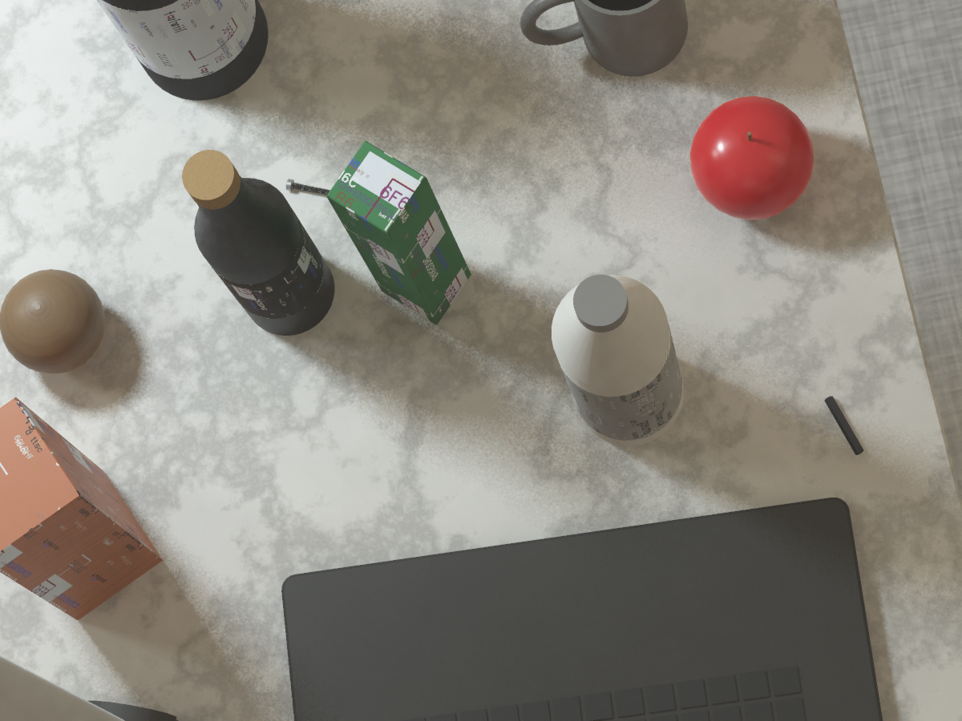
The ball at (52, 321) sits 5.6 ft from the camera.
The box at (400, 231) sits 5.2 ft from the camera.
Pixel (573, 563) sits 5.5 ft from the camera.
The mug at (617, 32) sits 5.6 ft from the camera.
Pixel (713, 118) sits 5.6 ft from the camera.
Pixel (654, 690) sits 5.4 ft from the camera.
